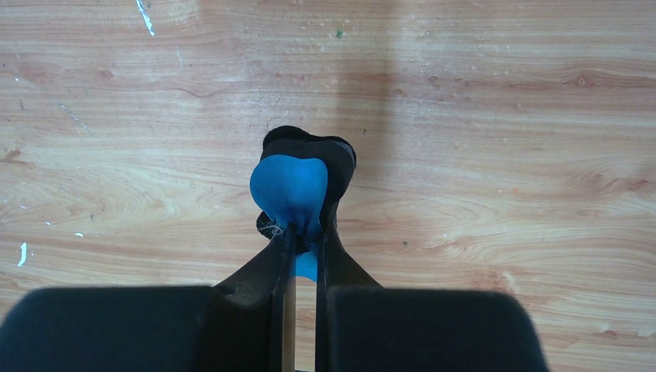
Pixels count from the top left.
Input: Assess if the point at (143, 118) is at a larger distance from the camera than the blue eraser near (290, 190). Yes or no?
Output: Yes
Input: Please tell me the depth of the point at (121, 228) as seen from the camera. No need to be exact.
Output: Roughly 255 millimeters
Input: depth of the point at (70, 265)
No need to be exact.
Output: Roughly 283 millimeters
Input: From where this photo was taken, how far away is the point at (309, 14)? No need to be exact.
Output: Roughly 167 millimeters
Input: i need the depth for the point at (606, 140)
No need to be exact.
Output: Roughly 174 millimeters
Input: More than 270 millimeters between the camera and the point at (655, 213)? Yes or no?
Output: No
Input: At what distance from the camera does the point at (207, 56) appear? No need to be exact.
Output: Roughly 185 millimeters
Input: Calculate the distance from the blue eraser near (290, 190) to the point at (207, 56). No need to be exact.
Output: Roughly 113 millimeters
